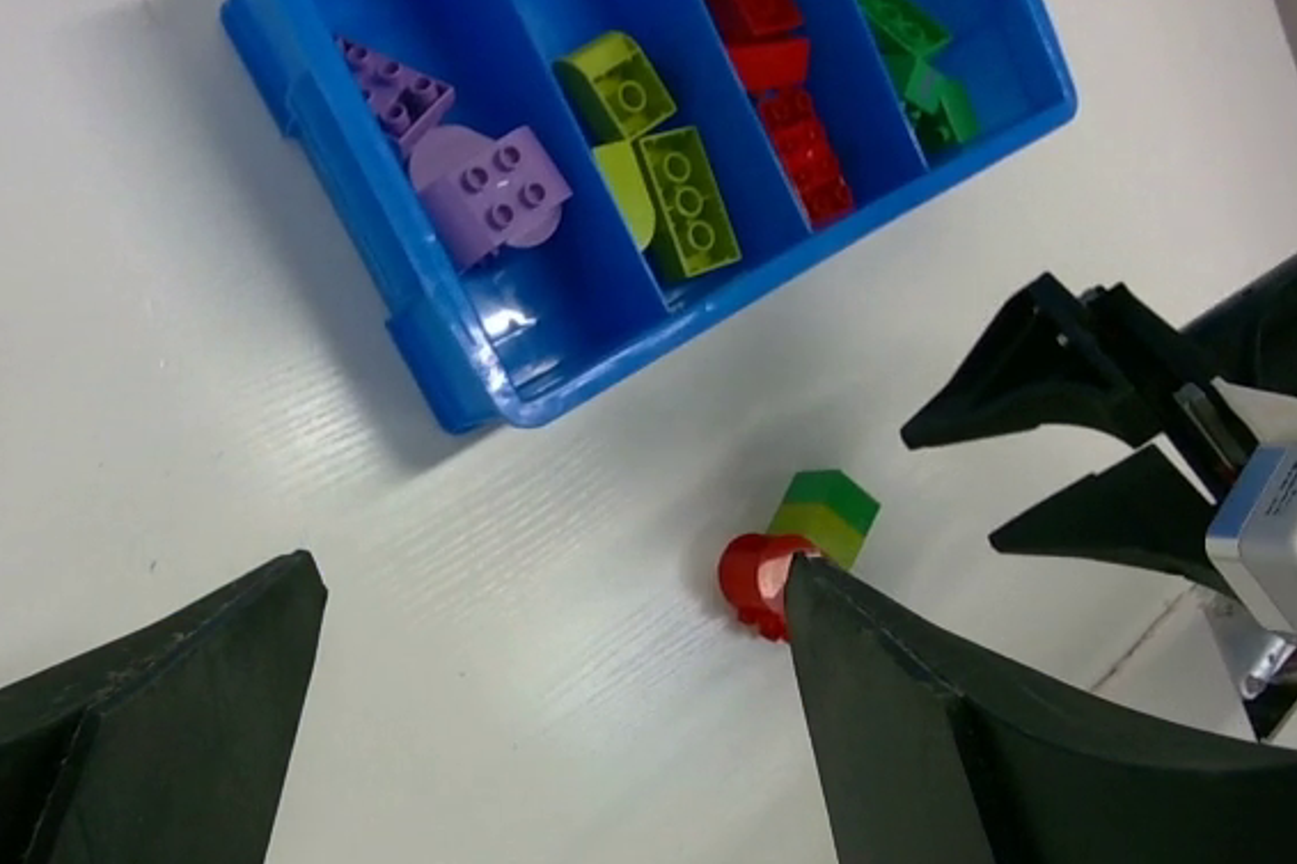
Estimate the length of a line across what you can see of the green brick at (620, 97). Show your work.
True size ≈ 4.3 cm
Edge pixels: (589, 46), (642, 134)
Size in pixels = √((642 - 589)² + (134 - 46)²) = 103 px
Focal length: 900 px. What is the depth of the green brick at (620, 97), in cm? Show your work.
Distance = focal length · true size / size in pixels = 900 · 4.3 / 103 = 37.6 cm
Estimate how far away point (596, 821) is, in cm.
39.3
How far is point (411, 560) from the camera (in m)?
0.364
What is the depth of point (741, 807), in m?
0.426
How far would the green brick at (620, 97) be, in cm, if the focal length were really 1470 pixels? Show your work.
Distance = focal length · true size / size in pixels = 1470 · 4.3 / 103 = 61.4 cm
